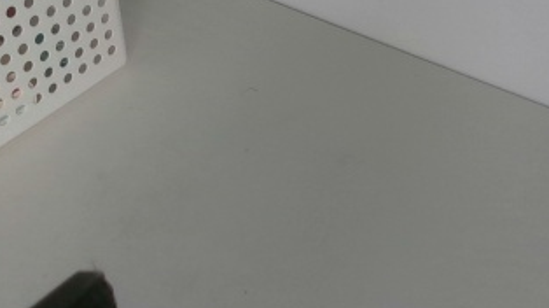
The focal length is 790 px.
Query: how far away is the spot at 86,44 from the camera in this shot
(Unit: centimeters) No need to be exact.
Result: 64 centimeters
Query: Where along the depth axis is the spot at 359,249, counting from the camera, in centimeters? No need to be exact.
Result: 52 centimeters
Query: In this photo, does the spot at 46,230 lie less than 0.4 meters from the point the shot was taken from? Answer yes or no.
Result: no
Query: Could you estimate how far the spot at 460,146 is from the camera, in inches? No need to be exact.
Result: 23 inches
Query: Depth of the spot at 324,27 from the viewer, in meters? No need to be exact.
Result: 0.71 meters
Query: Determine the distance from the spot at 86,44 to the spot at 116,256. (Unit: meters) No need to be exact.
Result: 0.20 meters
